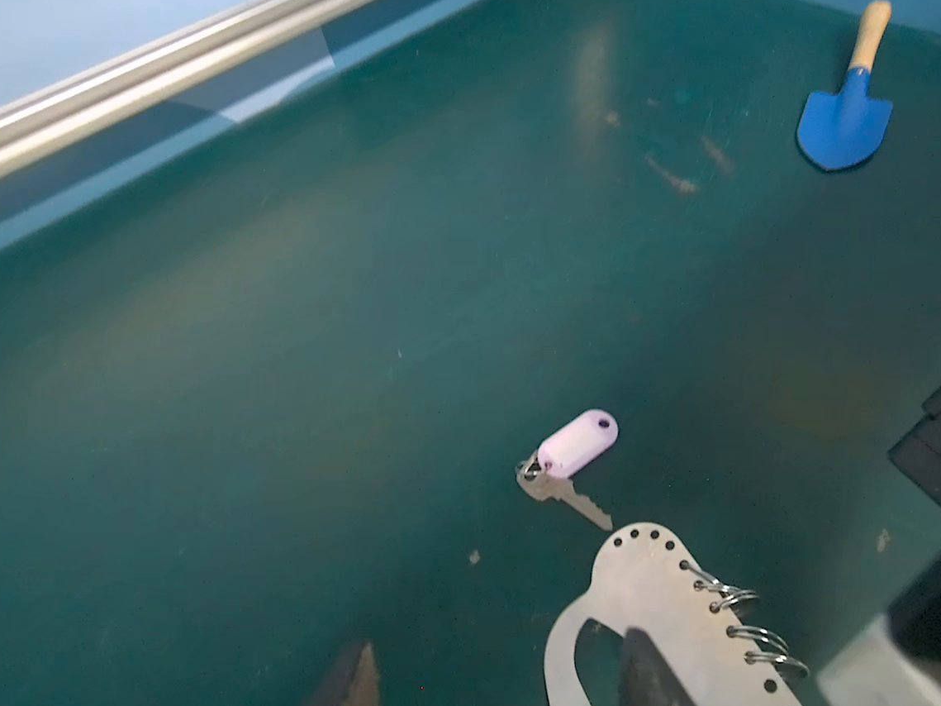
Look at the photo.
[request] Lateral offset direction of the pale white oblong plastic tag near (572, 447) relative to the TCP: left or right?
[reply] right
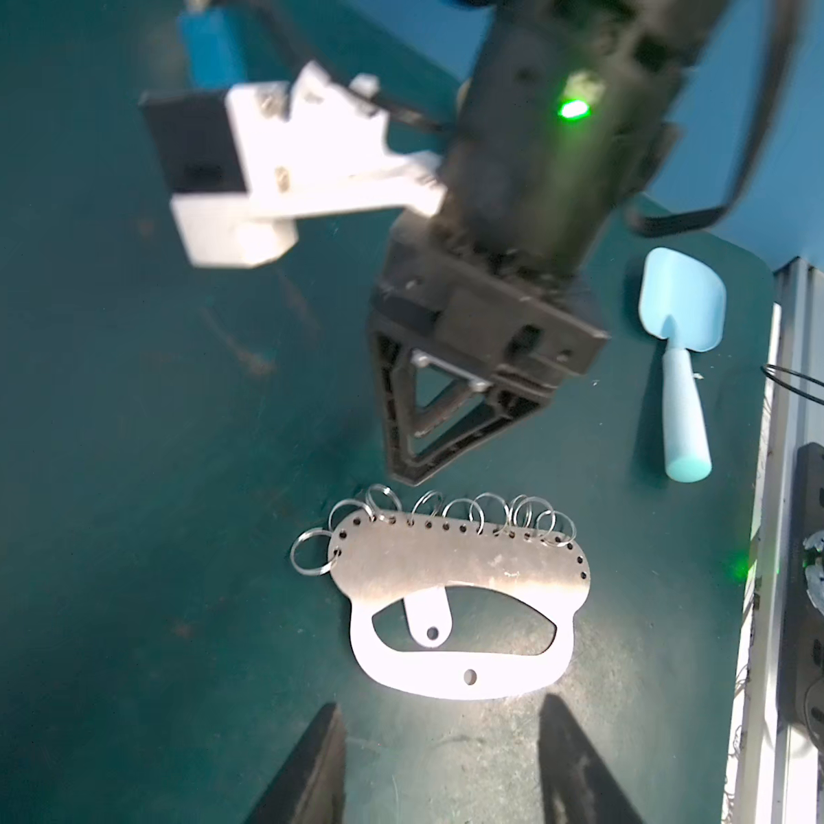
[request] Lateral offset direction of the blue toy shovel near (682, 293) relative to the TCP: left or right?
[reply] right
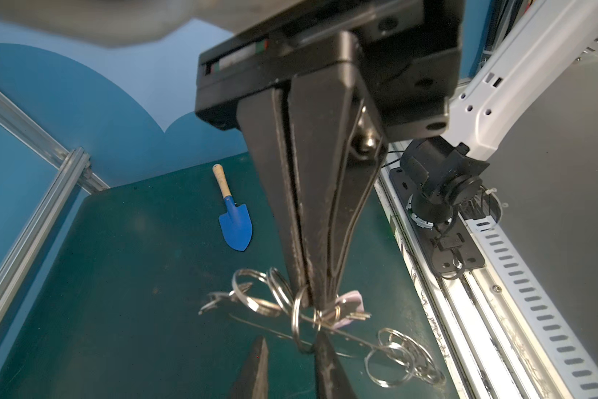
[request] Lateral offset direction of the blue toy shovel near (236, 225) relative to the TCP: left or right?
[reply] left
